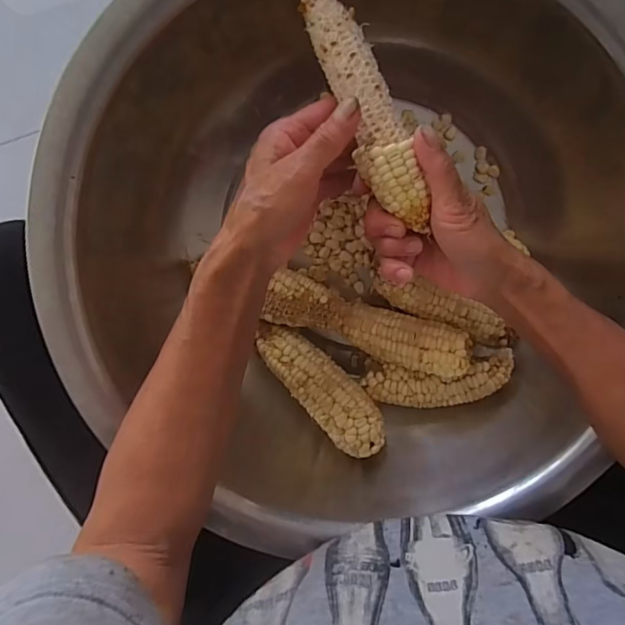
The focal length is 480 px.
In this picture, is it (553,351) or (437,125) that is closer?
(553,351)

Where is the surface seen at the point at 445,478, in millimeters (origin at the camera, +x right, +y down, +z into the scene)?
(105, 129, 381)

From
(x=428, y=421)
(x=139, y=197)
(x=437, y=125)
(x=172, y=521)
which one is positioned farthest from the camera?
(x=428, y=421)

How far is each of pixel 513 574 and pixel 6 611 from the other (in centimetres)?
24.2

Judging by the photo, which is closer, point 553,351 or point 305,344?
point 553,351

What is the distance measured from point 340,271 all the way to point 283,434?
15.7cm

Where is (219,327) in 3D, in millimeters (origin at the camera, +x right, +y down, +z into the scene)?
(-54, 8, 293)

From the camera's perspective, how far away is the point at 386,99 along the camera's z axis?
28.4 cm

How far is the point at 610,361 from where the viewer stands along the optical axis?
0.286 meters

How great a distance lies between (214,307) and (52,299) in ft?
0.351

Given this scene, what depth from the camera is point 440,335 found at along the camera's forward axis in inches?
14.30

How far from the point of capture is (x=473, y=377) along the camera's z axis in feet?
1.260

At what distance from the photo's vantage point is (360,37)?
28.2 centimetres

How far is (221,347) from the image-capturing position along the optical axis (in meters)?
0.297

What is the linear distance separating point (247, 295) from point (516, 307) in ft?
0.565

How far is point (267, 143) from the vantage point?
287 mm

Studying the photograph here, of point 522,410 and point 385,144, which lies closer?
point 385,144

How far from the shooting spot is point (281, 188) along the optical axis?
26.8cm

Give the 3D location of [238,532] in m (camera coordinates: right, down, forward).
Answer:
(-0.049, 0.150, 0.353)

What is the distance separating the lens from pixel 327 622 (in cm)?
25.1

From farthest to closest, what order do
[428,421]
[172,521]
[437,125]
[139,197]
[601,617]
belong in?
[428,421] → [437,125] → [139,197] → [172,521] → [601,617]

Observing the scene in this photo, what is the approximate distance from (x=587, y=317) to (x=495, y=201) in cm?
14.8

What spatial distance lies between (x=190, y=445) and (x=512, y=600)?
0.195 metres
